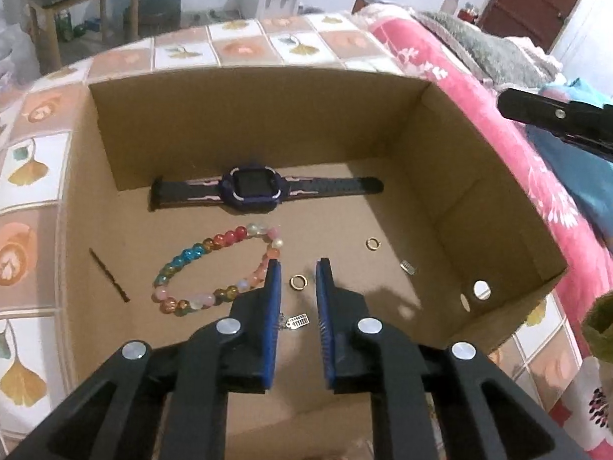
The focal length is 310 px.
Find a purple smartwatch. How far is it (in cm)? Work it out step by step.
Location: (255, 185)
Opposite edges: (264, 166), (266, 213)
Apparent size = √((266 - 264)² + (213 - 166)²) = 47 px
Real size ≈ 4.3 cm
Distance = focal length × real size / apparent size = 310 × 4.3 / 47 = 28.4 cm
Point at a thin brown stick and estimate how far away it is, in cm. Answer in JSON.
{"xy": [109, 275], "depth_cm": 15.6}
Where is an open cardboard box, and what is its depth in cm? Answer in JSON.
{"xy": [487, 195], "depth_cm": 22.9}
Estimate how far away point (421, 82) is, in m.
0.266
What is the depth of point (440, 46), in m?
0.571
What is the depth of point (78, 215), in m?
0.122
